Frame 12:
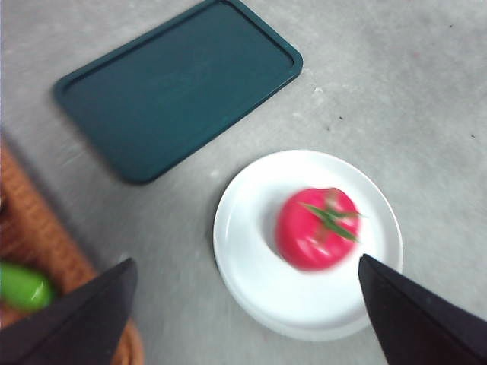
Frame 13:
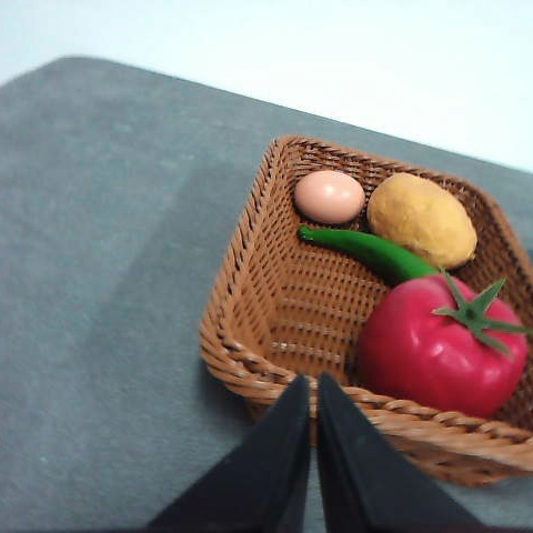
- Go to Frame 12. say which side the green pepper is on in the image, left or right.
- left
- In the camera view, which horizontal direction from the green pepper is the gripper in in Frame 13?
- left
